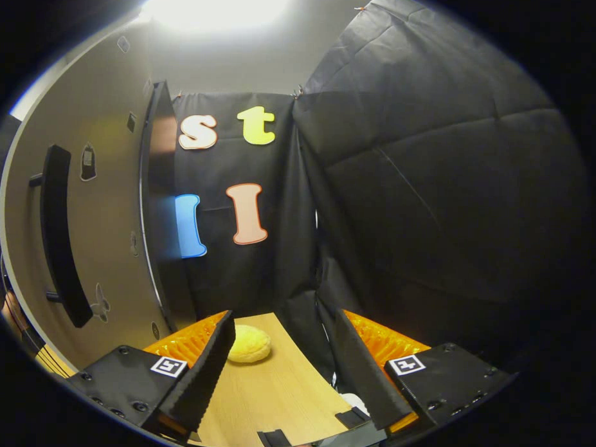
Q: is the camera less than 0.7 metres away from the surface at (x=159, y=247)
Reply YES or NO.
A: YES
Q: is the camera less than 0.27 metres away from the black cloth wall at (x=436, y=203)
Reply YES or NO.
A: NO
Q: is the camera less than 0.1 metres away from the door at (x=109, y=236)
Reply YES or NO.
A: NO
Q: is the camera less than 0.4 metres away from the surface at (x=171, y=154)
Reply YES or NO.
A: NO
